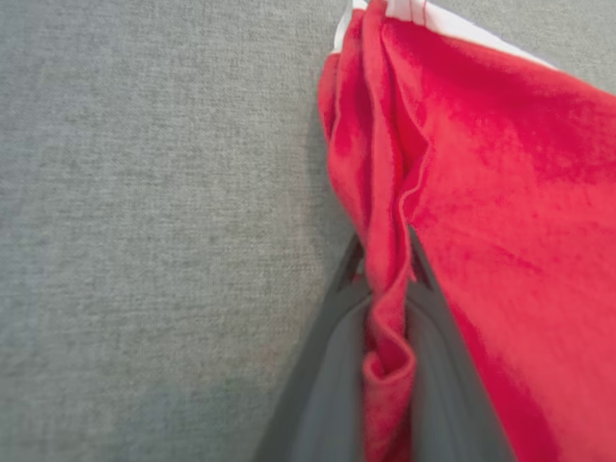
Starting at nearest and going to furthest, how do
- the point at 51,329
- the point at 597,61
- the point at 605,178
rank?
the point at 51,329 < the point at 605,178 < the point at 597,61

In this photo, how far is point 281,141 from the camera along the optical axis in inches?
4.86

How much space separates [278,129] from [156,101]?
0.038m

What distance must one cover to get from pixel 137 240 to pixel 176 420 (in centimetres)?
4.6

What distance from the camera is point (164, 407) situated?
0.094m

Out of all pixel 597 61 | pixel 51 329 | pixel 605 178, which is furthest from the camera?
pixel 597 61

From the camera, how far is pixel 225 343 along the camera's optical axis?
0.329 ft

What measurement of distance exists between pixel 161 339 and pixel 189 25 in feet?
0.354

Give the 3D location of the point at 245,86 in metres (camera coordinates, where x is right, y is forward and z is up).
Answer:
(-0.021, 0.130, 0.049)

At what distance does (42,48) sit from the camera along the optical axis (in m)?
0.128

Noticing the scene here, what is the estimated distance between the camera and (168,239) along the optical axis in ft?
0.355

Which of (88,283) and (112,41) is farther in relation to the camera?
(112,41)

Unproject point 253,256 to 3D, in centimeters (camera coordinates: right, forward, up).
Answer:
(-1.5, 10.9, -0.7)

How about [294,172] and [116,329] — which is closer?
[116,329]

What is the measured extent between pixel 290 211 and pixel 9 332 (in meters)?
0.072

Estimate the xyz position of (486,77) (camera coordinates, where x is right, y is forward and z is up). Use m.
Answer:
(0.061, 0.118, 0.053)

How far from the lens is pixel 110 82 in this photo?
0.125m

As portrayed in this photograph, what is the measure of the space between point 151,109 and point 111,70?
0.066 feet

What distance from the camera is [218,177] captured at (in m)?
0.116

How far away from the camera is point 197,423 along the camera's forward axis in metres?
0.094

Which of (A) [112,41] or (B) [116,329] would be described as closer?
(B) [116,329]

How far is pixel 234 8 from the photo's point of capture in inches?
5.72
